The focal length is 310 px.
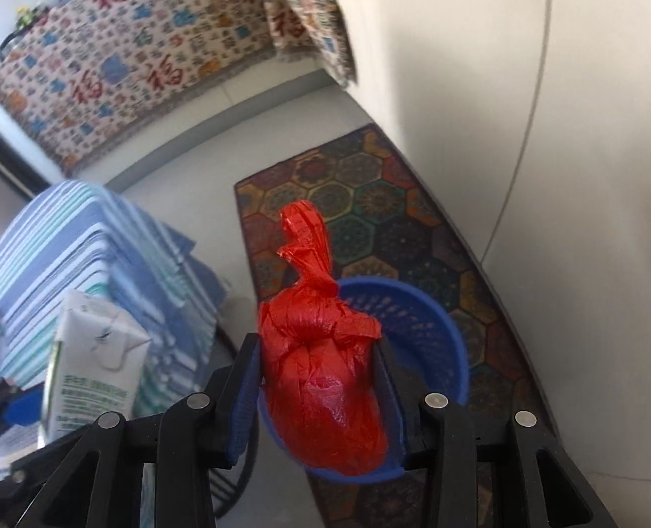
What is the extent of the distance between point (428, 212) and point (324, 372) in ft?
2.157

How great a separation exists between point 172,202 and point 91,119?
0.432 metres

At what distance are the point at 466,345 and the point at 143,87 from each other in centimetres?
110.8

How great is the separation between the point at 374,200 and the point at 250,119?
0.617 metres

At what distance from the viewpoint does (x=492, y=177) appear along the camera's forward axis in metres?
0.350

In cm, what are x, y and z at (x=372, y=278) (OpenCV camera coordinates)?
(5.7, 1.7, 36.7)

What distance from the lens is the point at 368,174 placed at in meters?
0.771

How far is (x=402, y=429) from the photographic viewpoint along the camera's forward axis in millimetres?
66

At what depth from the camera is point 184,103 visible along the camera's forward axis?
84.2 cm

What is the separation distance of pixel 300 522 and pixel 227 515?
0.528 ft

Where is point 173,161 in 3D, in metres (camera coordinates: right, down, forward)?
(-0.582, -0.395, 1.027)

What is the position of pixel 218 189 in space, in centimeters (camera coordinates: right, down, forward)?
(-32.6, -22.8, 88.0)

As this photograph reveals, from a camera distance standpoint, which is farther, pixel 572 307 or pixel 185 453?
pixel 572 307

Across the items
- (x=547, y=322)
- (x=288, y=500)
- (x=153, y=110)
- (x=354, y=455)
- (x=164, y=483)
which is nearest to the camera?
(x=164, y=483)

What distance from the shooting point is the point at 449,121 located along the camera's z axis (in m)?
0.388

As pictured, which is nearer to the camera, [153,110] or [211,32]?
[211,32]

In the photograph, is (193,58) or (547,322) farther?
(193,58)

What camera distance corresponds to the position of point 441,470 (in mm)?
50

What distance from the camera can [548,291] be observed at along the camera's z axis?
31.2 centimetres

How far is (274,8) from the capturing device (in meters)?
0.614

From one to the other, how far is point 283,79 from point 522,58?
3.004ft

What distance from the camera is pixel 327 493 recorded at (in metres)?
0.449

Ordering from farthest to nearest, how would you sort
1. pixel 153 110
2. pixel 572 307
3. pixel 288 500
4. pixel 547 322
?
pixel 153 110 > pixel 288 500 > pixel 547 322 > pixel 572 307
